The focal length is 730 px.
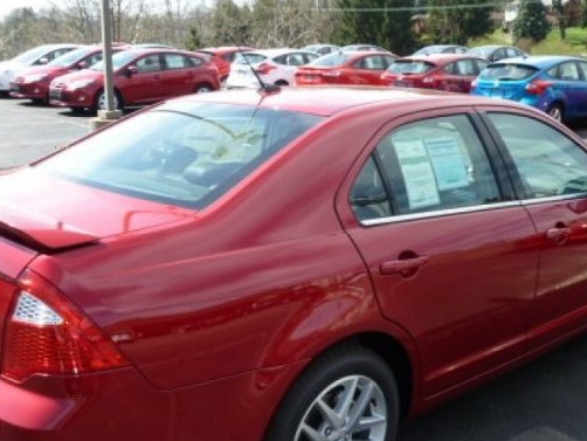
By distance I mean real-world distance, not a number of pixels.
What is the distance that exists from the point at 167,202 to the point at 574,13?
2715 inches

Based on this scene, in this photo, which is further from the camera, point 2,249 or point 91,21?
point 91,21

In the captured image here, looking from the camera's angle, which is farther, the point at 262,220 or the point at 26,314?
the point at 262,220

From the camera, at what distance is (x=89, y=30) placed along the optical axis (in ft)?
140

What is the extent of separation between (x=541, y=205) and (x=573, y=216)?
28 cm

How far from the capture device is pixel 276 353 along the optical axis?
2.43 m

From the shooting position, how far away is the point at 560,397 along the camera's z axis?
12.7ft

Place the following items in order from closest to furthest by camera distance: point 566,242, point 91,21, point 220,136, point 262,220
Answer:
point 262,220 → point 220,136 → point 566,242 → point 91,21

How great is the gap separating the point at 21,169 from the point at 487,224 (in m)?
2.13

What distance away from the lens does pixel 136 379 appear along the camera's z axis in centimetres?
215

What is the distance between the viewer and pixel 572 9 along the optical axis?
6435 cm

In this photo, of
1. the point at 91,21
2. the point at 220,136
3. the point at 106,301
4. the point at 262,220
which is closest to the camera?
the point at 106,301

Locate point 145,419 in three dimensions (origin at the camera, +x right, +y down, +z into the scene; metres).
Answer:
(-0.45, 0.60, 2.18)

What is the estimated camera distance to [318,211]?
2699 mm

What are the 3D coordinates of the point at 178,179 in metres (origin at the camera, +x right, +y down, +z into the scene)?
(-0.45, -0.16, 2.90)

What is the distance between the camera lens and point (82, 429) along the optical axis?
209 centimetres

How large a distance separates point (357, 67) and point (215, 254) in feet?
56.9

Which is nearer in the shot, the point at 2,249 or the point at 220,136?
the point at 2,249

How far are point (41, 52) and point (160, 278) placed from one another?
22244 millimetres

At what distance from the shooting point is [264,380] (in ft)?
7.89

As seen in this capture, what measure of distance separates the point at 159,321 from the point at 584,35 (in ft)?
220

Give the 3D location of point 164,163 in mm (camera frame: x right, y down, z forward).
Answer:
(-541, -238, 3082)

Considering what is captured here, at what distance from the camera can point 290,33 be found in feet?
158
